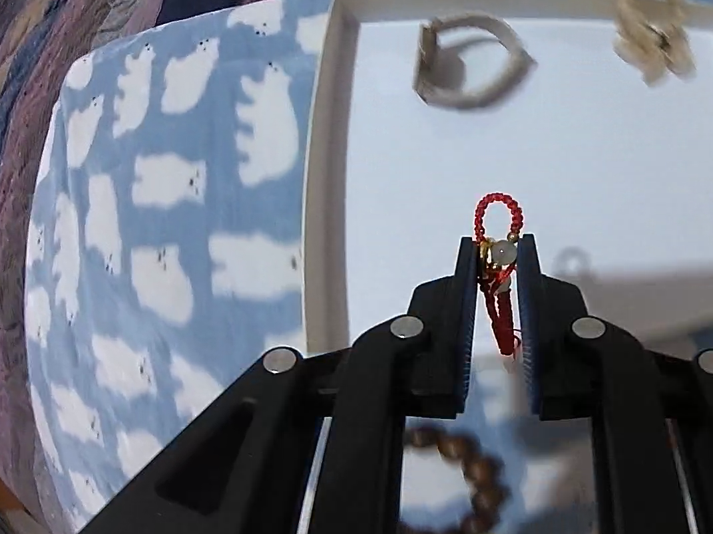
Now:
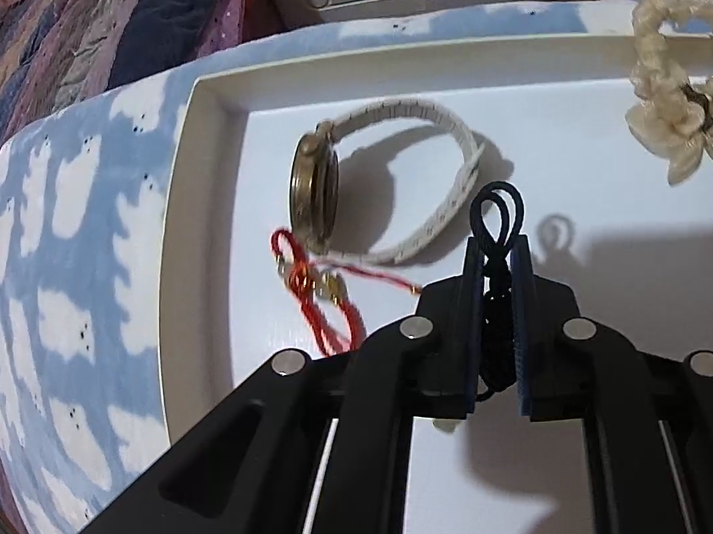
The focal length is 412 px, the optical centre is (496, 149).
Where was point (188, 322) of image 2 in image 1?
[320, 145]
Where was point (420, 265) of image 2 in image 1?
[483, 113]
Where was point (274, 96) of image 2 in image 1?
[381, 12]
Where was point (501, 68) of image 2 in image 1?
[533, 8]
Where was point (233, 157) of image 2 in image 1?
[350, 50]
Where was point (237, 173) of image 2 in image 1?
[353, 60]
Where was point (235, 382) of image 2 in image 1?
[345, 193]
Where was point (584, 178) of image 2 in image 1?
[581, 74]
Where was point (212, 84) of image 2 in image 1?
out of view
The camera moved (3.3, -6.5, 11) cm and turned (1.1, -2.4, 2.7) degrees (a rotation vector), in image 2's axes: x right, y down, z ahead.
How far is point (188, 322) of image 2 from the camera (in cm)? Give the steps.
Match in image 1: (320, 145)
Lens distortion: too large to triangulate
Estimated depth: about 12.3 cm
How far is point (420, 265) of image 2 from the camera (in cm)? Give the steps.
Match in image 1: (483, 113)
Lens distortion: small
Corrected for the turn = (483, 113) rotated by (-1.1, 2.4, -2.7) degrees = (499, 121)
Shift in y = 121 - 265 = -144 px
Pixels from centre = 121 - 149 = -28 px
Depth = (focal length * move down - pixels from centre * move ahead) / shift = (412 * (-6.5) - (-28) * 11) / (-144) = (-2678 - (-308)) / (-144) = -2370 / (-144) = 16.5 cm
